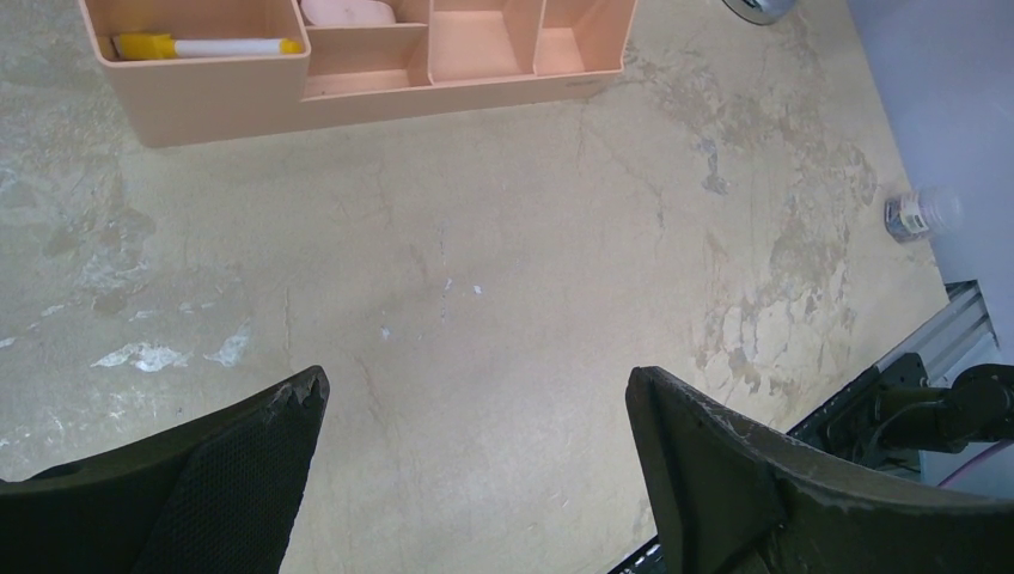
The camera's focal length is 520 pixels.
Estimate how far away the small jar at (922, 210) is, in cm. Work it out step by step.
Real span: about 5.3 cm
Endpoints: (918, 192), (928, 236)
Apparent span = sqrt((928 - 918)^2 + (236 - 192)^2) = 45 px
Distance = focal length * real span / apparent span = 520 * 5.3 / 45 = 61.2 cm
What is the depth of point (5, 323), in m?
0.25
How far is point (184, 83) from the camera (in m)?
0.23
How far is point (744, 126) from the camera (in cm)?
51.9
